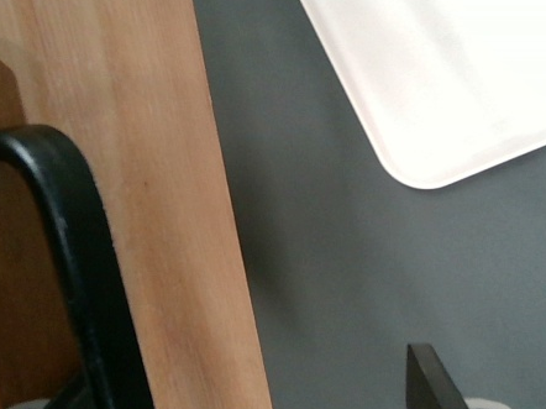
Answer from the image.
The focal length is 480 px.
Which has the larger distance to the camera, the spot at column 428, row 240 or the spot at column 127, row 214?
The spot at column 428, row 240.
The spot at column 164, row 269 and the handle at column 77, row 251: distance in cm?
7.0 centimeters.
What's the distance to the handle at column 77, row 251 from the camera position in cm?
10.8 centimeters.
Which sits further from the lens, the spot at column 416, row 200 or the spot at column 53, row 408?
The spot at column 416, row 200.
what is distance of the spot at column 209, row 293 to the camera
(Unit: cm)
19.8 centimeters.
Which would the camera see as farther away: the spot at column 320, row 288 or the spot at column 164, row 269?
The spot at column 320, row 288.
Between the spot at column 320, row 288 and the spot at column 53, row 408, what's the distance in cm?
31.4 centimeters.
